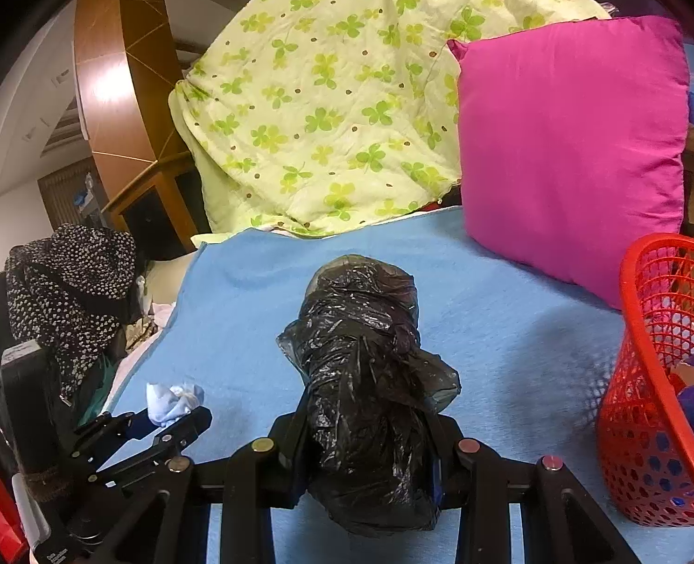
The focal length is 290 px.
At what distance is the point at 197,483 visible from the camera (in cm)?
5.9

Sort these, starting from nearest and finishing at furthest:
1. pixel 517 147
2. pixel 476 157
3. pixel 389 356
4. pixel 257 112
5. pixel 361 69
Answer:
pixel 389 356 < pixel 517 147 < pixel 476 157 < pixel 361 69 < pixel 257 112

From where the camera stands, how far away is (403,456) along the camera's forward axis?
7.9 cm

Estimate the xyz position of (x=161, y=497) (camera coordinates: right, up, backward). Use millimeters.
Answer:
(-52, -56, -49)

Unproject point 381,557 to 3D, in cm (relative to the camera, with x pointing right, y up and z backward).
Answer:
(2.1, -18.9, -12.9)

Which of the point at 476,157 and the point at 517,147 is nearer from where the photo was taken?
the point at 517,147

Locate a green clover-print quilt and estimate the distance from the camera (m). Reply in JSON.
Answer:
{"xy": [338, 102], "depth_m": 0.829}

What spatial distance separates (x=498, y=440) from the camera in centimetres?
18.0

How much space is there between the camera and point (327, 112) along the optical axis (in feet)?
2.775

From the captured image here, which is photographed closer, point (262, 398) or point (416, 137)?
point (262, 398)

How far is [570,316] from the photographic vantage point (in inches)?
10.13

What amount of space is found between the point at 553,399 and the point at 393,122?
34.49 inches

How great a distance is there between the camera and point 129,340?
0.609 metres

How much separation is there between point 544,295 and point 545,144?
18.6cm

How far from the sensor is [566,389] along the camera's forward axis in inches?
7.50

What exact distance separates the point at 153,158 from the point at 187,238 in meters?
0.354

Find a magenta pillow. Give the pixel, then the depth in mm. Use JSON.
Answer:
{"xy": [571, 140], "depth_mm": 198}

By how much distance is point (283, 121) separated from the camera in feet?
2.850

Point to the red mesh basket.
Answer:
(637, 359)

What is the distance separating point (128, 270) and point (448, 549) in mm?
1035
